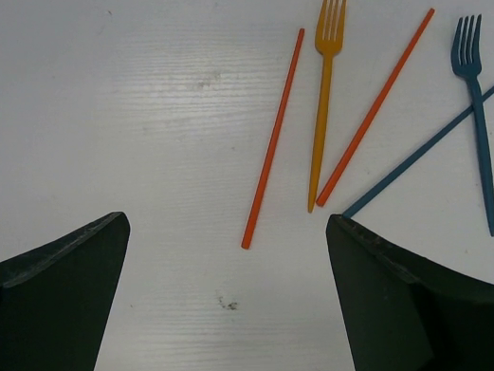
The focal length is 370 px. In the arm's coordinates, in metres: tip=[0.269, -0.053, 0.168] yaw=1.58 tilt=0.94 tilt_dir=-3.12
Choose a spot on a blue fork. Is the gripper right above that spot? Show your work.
Blue fork: pixel (477, 106)
Spot straight below the gripper: (238, 210)
Error right in the image: about 0.194 m
Error up in the image: about 0.084 m
Image right, in the arm's axes = (cos(yaw), sin(yaw)) = (cos(1.58), sin(1.58)) = (-0.009, 1.000)
Image up, in the arm's axes = (-sin(yaw), cos(yaw)) = (-1.000, -0.009)
Move = error right * image right + error up * image up = 0.194 * (-0.009, 1.000) + 0.084 * (-1.000, -0.009) = (-0.086, 0.193) m
Goal = tip + move = (0.269, -0.053) + (-0.086, 0.193) = (0.183, 0.140) m
Distance to move = sqrt((-0.086)^2 + 0.193^2) = 0.211 m
Lined up (within 0.02 m)? 0.211 >= 0.02, so no
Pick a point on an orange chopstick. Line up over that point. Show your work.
Orange chopstick: pixel (273, 139)
Spot straight below the gripper: (238, 210)
Error right in the image: about 0.029 m
Error up in the image: about 0.059 m
Image right, in the arm's axes = (cos(yaw), sin(yaw)) = (cos(1.58), sin(1.58)) = (-0.009, 1.000)
Image up, in the arm's axes = (-sin(yaw), cos(yaw)) = (-1.000, -0.009)
Move = error right * image right + error up * image up = 0.029 * (-0.009, 1.000) + 0.059 * (-1.000, -0.009) = (-0.059, 0.028) m
Goal = tip + move = (0.269, -0.053) + (-0.059, 0.028) = (0.210, -0.025) m
Distance to move = sqrt((-0.059)^2 + 0.028^2) = 0.065 m
Lined up before the move (within 0.02 m)? 0.065 >= 0.02, so no
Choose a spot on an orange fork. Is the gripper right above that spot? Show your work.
Orange fork: pixel (323, 97)
Spot straight below the gripper: (238, 210)
Error right in the image: about 0.070 m
Error up in the image: about 0.092 m
Image right, in the arm's axes = (cos(yaw), sin(yaw)) = (cos(1.58), sin(1.58)) = (-0.009, 1.000)
Image up, in the arm's axes = (-sin(yaw), cos(yaw)) = (-1.000, -0.009)
Move = error right * image right + error up * image up = 0.070 * (-0.009, 1.000) + 0.092 * (-1.000, -0.009) = (-0.093, 0.069) m
Goal = tip + move = (0.269, -0.053) + (-0.093, 0.069) = (0.176, 0.016) m
Distance to move = sqrt((-0.093)^2 + 0.069^2) = 0.116 m
Lined up (within 0.02 m)? 0.116 >= 0.02, so no
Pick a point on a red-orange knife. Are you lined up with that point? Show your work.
Red-orange knife: pixel (375, 106)
Spot straight below the gripper: (238, 210)
Error right in the image: about 0.113 m
Error up in the image: about 0.085 m
Image right, in the arm's axes = (cos(yaw), sin(yaw)) = (cos(1.58), sin(1.58)) = (-0.009, 1.000)
Image up, in the arm's axes = (-sin(yaw), cos(yaw)) = (-1.000, -0.009)
Move = error right * image right + error up * image up = 0.113 * (-0.009, 1.000) + 0.085 * (-1.000, -0.009) = (-0.086, 0.112) m
Goal = tip + move = (0.269, -0.053) + (-0.086, 0.112) = (0.183, 0.059) m
Distance to move = sqrt((-0.086)^2 + 0.112^2) = 0.141 m
Lined up (within 0.02 m)? 0.141 >= 0.02, so no
